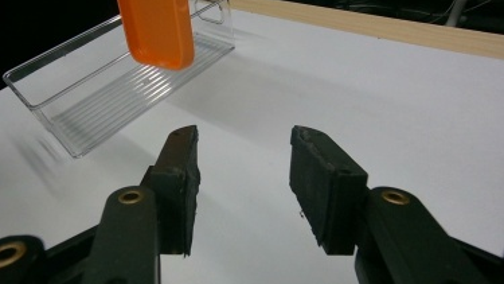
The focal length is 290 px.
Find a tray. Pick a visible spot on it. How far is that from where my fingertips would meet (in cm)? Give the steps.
Where the fingertips would meet: at (243, 148), depth ~ 11.2 cm
Tray: at (82, 85), depth ~ 27.2 cm
Ahead = object depth - fingertip depth = 27.2 - 11.2 = 16.0 cm
Right of the fingertips ~ -13.7 cm
Down from the fingertips ~ -4.9 cm
Distance = sqrt(ahead**2 + right**2 + down**2) = sqrt(16.0**2 + (-13.7)**2 + (-4.9)**2) = 21.6 cm
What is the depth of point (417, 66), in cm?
31.1
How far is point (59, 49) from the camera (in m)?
0.333
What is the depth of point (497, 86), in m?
0.271
